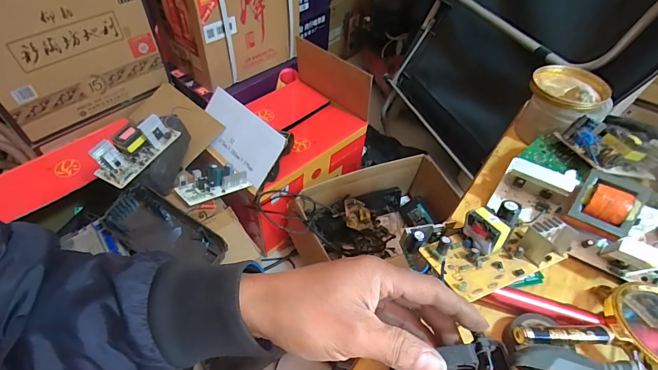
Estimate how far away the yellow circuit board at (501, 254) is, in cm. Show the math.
Endpoints: (439, 275), (556, 216)
Physical span ≈ 11.7 cm
Span in pixels = √((556 − 439)² + (275 − 216)²) = 131 px
Focal length ≈ 340 px
Depth = focal length × physical span ÷ span in pixels = 340 × 11.7 ÷ 131 = 30.4 cm
